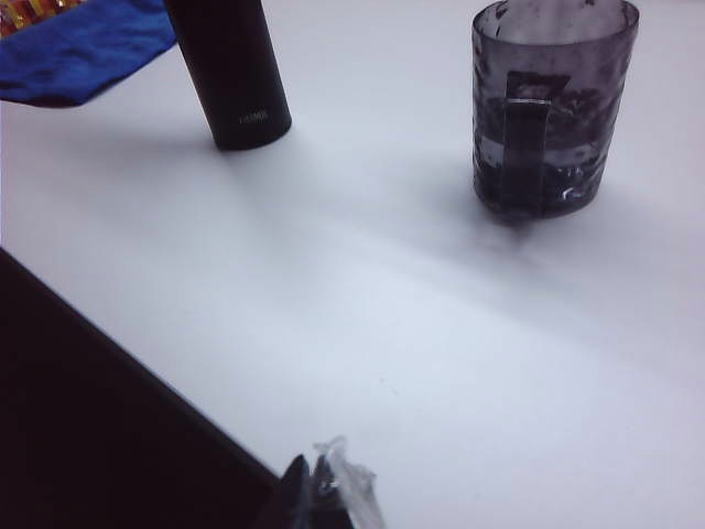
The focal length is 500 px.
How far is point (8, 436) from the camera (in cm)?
98.2
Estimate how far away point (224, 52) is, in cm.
34.5
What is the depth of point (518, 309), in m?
0.236
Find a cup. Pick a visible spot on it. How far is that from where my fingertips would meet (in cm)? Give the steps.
Where the fingertips would meet: pixel (312, 458), depth ≈ 9.6 cm
Cup: pixel (549, 57), depth ≈ 22.3 cm
Forward = object depth − fingertip depth = 22.3 − 9.6 = 12.7 cm
Right of the fingertips ≈ 9.3 cm
Down from the fingertips ≈ -12.8 cm
Distance = √(forward² + right² + down²) = √(12.7² + 9.3² + (-12.8)²) = 20.3 cm
